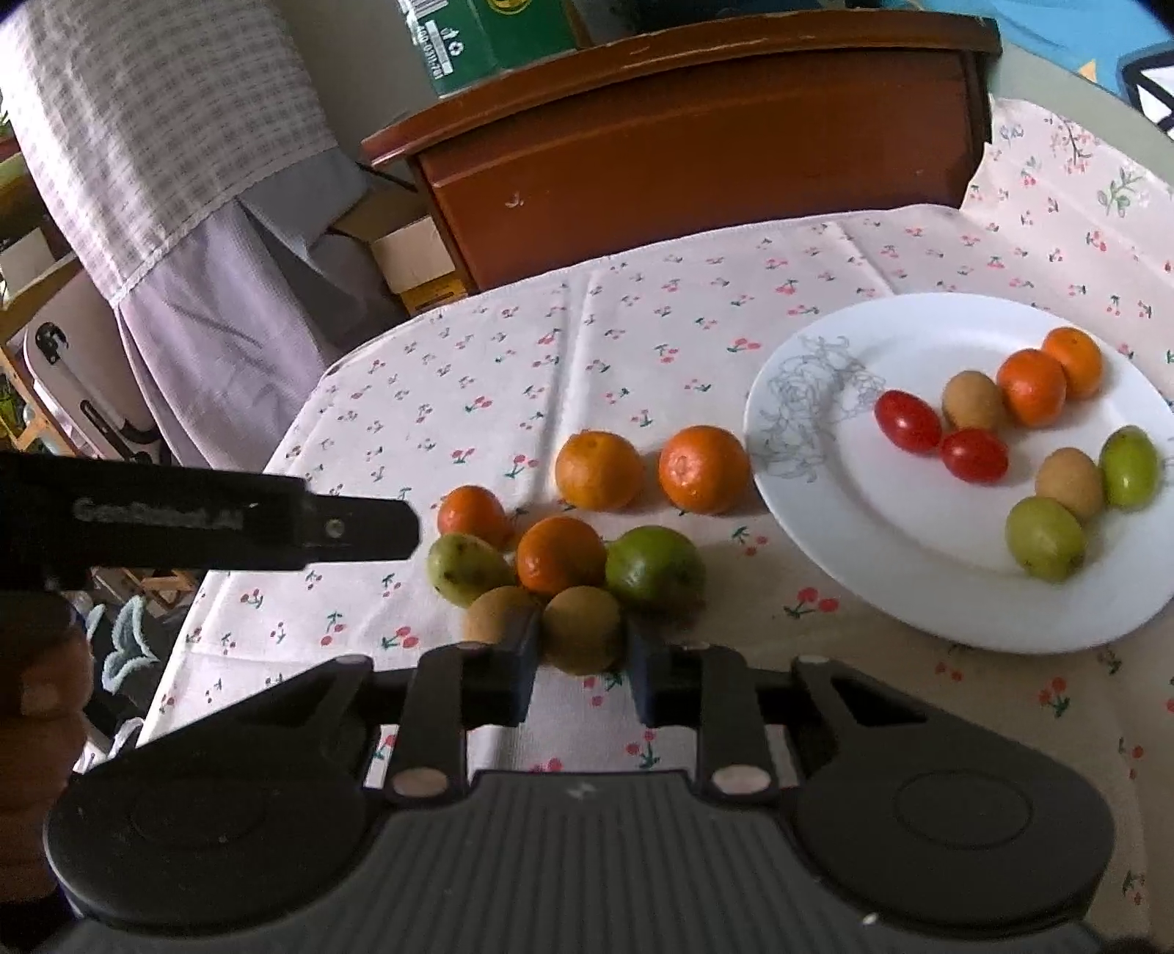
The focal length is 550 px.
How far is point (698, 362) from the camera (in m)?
0.276
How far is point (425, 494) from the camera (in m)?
0.273
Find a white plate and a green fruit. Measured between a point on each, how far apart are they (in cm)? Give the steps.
White plate: pixel (916, 573), depth ≈ 14.4 cm
Green fruit: pixel (652, 569), depth ≈ 16.4 cm
Difference across the image ≈ 8.2 cm
Depth difference = 16.4 - 14.4 = 2.0 cm
Distance = √(difference across the image² + depth difference²) = √(8.2² + 2.0²) = 8.4 cm
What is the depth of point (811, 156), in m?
0.320
